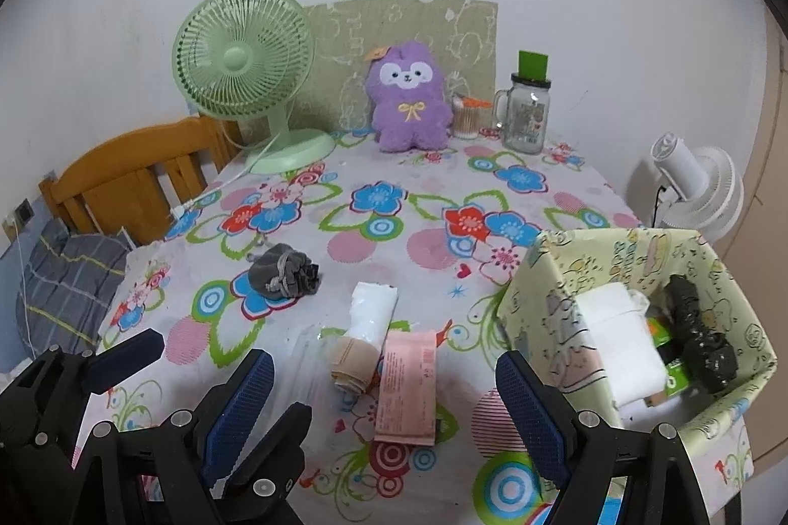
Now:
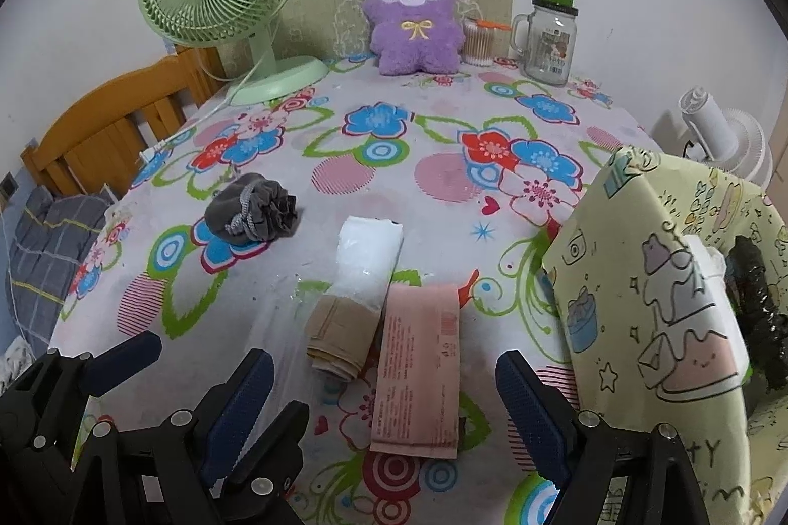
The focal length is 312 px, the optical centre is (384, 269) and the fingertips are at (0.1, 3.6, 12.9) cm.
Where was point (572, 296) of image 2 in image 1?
[516, 334]
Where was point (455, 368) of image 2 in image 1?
[432, 385]
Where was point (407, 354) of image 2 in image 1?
[399, 376]
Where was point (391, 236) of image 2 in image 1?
[389, 296]
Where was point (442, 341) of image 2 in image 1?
[423, 367]
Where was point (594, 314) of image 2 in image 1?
[527, 345]
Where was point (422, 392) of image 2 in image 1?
[410, 401]
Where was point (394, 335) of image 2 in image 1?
[390, 363]
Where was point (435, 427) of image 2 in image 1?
[418, 424]
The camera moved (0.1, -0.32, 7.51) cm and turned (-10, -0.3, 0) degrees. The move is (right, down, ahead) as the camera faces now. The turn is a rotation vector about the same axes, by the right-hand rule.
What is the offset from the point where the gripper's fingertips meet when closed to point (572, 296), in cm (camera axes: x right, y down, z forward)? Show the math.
In image 1: (516, 334)
Lens distortion: too large to triangulate
Estimated depth ~ 13.5 cm
Right of the camera ~ 9.5 cm
Down from the camera ~ 1.3 cm
From the fingertips = (right, down, depth) - fingertips = (9.5, 1.3, 13.5) - (0.1, 3.6, 12.9) = (9.4, -2.3, 0.6) cm
Would the fingertips close on that exact spot? no
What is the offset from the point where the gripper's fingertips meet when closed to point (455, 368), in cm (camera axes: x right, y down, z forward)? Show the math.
In image 1: (432, 385)
Lens distortion: too large to triangulate
Estimated depth ~ 13.9 cm
Right of the camera ~ 3.4 cm
Down from the camera ~ 4.6 cm
From the fingertips = (right, down, depth) - fingertips = (3.4, 4.6, 13.9) - (0.1, 3.6, 12.9) = (3.3, 1.0, 1.0) cm
Would the fingertips close on that exact spot? maybe
